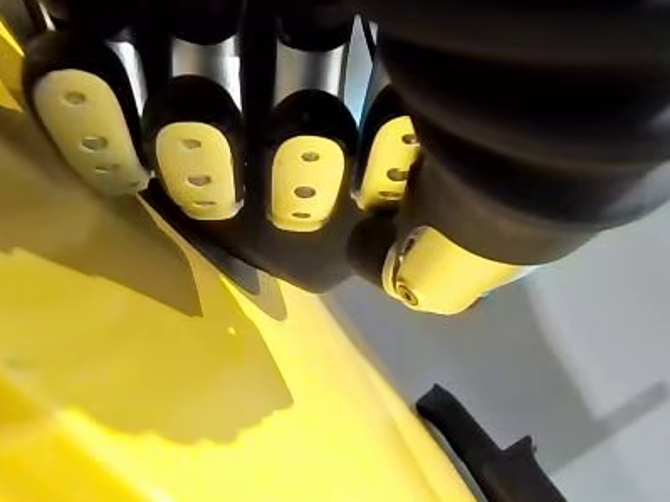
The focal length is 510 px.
What is the distance between the spot at (2, 57) and the spot at (274, 188), measured point to point? Use centimetres. Leave out the unit.
Answer:
8
Distance of the spot at (214, 494) relative to the spot at (145, 167)? Use centimetres. Leave out the unit.
Answer:
8
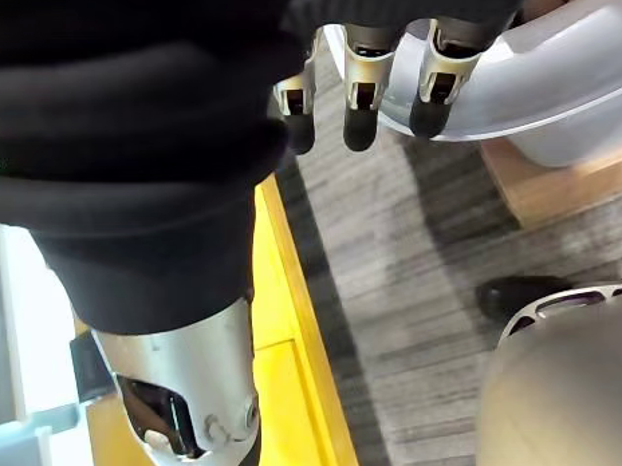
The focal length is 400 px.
What is the distance between the spot at (547, 209) and the spot at (380, 154), measured point to point? Use centimetres. Leave out the unit.
Answer:
28
Distance of the spot at (599, 419) relative to the spot at (31, 459)? Use centimetres. Leave out the unit.
Answer:
117
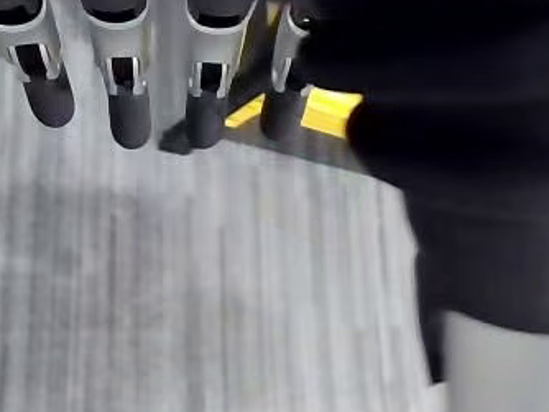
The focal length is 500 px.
What is the distance between the spot at (280, 222) and the spot at (280, 373), measured point to point? Use centimetres. Leave out the unit.
Answer:
24
Distance of the spot at (15, 340) relative to the spot at (204, 227)? Use centimetres. Leave out the unit.
Answer:
29
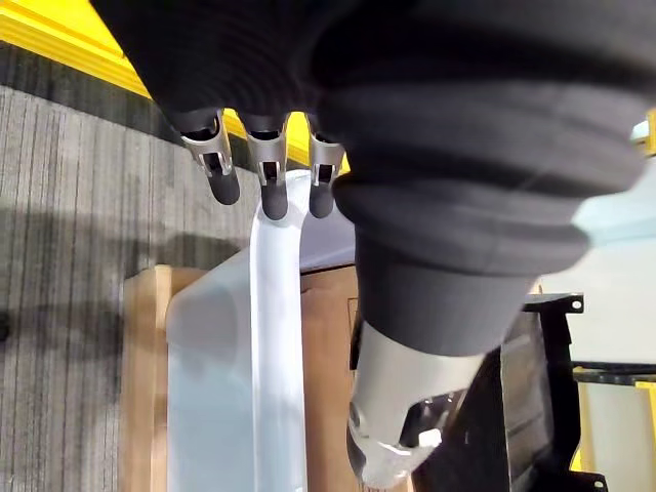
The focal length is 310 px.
What is the distance between the spot at (84, 127) and the spot at (124, 48), measured point to point? Use centimetres. Leave out the unit.
Answer:
62
Distance of the spot at (189, 191) relative to the spot at (135, 199)? Use centimetres. Leave out the unit.
Answer:
10
